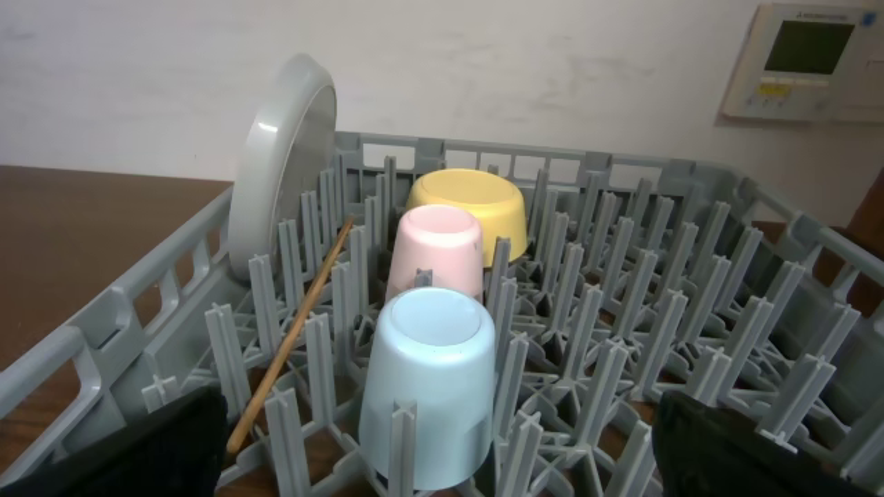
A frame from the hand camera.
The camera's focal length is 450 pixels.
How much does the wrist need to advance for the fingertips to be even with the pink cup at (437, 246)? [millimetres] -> Approximately 192 mm.
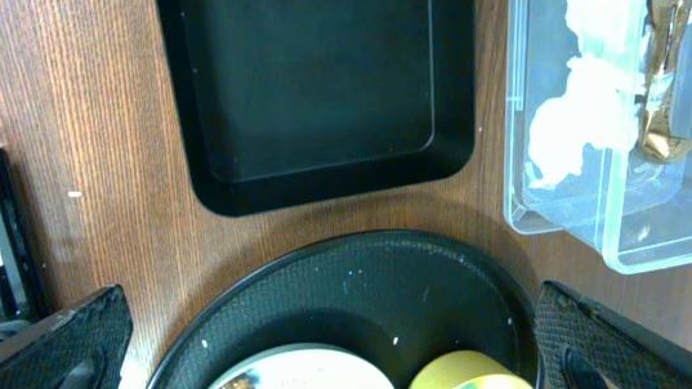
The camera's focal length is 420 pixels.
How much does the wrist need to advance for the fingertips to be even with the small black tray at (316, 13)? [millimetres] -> Approximately 223 mm.
